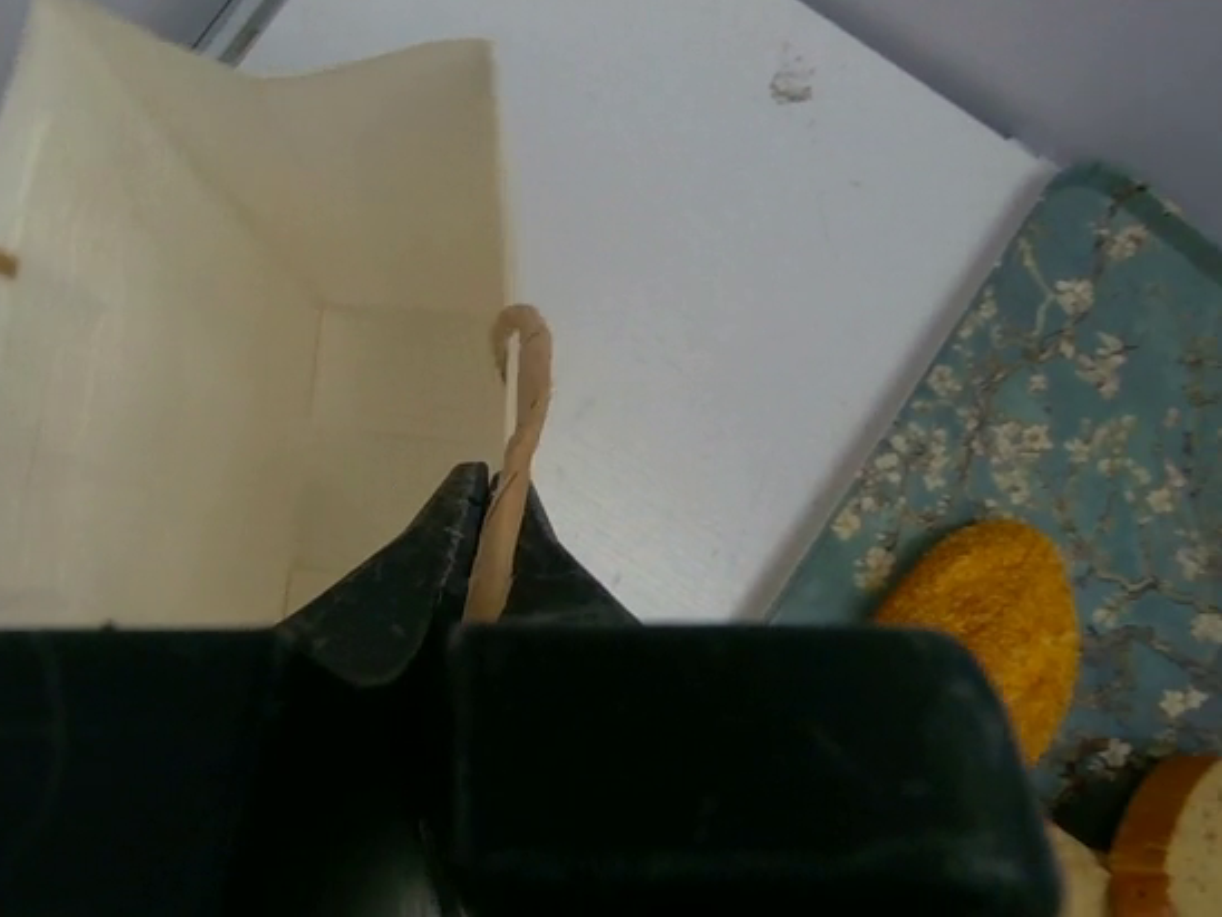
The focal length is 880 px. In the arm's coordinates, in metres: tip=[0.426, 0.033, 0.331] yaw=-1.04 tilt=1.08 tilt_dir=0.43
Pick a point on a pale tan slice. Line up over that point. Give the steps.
Pale tan slice: pixel (1151, 877)
Spot straight below the gripper: (407, 530)
Offset right in the image ≈ 0.005 m
Offset up in the image ≈ -0.021 m
Image right, in the arm's axes = (cos(yaw), sin(yaw)) = (cos(-1.04), sin(-1.04)) = (0.506, -0.862)
Image up, in the arm's axes = (-sin(yaw), cos(yaw)) = (0.862, 0.506)
Move = offset right × image right + offset up × image up = 0.005 × (0.506, -0.862) + (-0.021) × (0.862, 0.506) = (-0.016, -0.015) m
New position = tip + move = (0.426, 0.033) + (-0.016, -0.015) = (0.410, 0.018) m
Distance to move = √((-0.016)² + (-0.015)²) = 0.022 m
Lined up to begin with (within 0.02 m)? 0.022 ≥ 0.02, so no
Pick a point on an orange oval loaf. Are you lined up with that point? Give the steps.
Orange oval loaf: pixel (993, 587)
Spot straight below the gripper: (407, 530)
Offset right in the image ≈ 0.291 m
Offset up in the image ≈ -0.030 m
Image right, in the arm's axes = (cos(yaw), sin(yaw)) = (cos(-1.04), sin(-1.04)) = (0.506, -0.862)
Image up, in the arm's axes = (-sin(yaw), cos(yaw)) = (0.862, 0.506)
Move = offset right × image right + offset up × image up = 0.291 × (0.506, -0.862) + (-0.030) × (0.862, 0.506) = (0.121, -0.266) m
New position = tip + move = (0.426, 0.033) + (0.121, -0.266) = (0.547, -0.233) m
Distance to move = √(0.121² + (-0.266)²) = 0.292 m
Lined up (within 0.02 m)? 0.292 ≥ 0.02, so no
